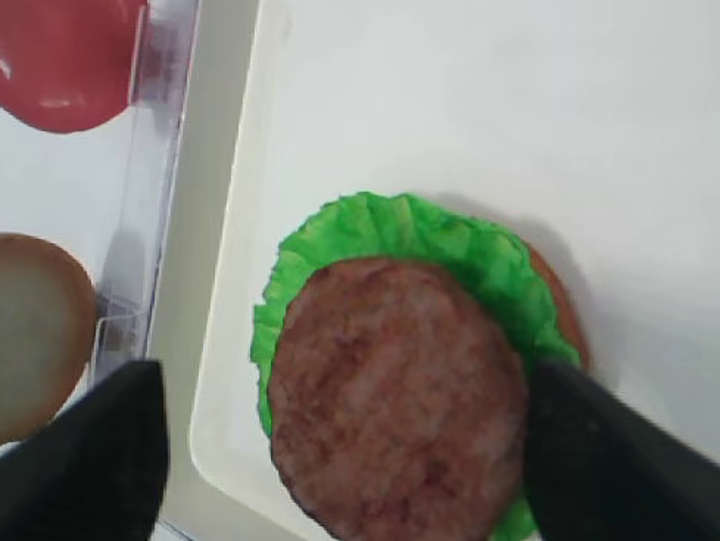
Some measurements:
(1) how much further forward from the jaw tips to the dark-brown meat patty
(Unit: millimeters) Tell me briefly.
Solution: Approximately 68 mm.
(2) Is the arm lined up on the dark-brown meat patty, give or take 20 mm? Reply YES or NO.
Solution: NO
